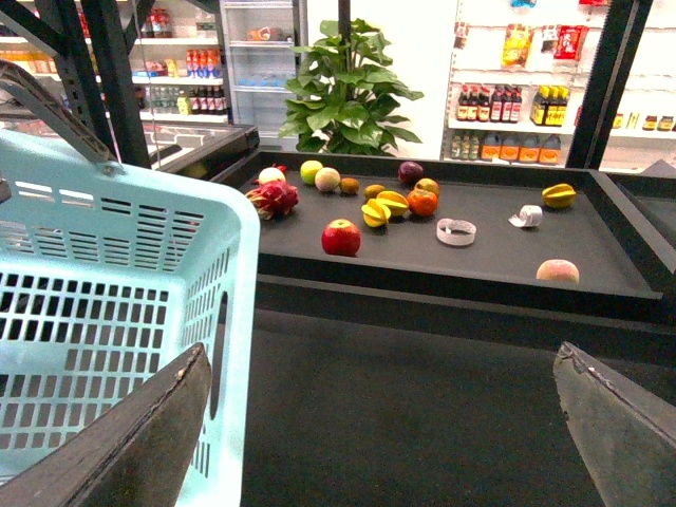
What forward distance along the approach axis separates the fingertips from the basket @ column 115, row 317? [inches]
Around 11.3 in
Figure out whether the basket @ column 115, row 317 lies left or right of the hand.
Left
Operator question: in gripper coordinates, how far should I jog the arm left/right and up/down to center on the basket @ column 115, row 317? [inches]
Left: 10.0 in, then down: 8.5 in
